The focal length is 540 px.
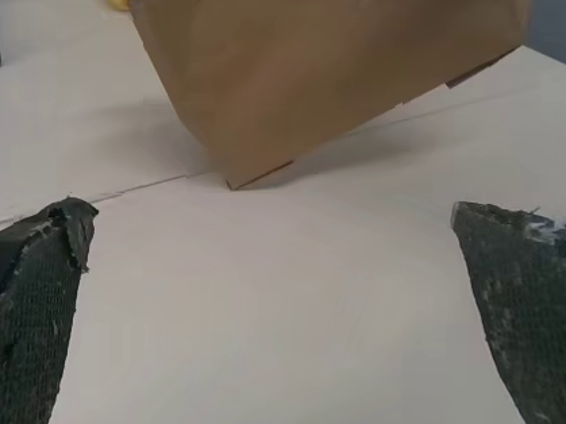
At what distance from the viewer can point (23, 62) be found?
0.454m

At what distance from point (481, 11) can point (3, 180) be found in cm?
31.3

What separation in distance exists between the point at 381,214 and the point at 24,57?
348mm

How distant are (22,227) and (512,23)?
32.1 cm

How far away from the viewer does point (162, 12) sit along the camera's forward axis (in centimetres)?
29.2

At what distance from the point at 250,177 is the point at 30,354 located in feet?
0.945

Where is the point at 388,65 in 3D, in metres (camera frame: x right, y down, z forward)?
(0.064, -0.090, 0.326)

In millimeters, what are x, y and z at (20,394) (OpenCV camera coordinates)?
(-35, 24, 69)

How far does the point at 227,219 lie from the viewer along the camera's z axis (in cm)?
33.8

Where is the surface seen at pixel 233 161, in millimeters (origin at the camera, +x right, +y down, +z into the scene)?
(-33, -34, 349)

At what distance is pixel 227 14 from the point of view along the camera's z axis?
298mm

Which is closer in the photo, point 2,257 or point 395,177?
point 2,257

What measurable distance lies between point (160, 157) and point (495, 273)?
0.313 m

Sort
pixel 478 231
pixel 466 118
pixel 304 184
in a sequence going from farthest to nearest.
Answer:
1. pixel 466 118
2. pixel 304 184
3. pixel 478 231

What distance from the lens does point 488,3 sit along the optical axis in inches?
12.41

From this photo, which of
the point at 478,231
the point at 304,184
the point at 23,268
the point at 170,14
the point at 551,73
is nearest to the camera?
the point at 23,268

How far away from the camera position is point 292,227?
343 mm

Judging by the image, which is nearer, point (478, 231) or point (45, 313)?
point (45, 313)

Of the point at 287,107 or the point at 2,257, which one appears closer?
the point at 2,257

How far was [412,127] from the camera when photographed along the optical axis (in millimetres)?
464

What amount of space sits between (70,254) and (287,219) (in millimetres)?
260

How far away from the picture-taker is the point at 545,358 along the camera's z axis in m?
0.080

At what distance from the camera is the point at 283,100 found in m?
0.329
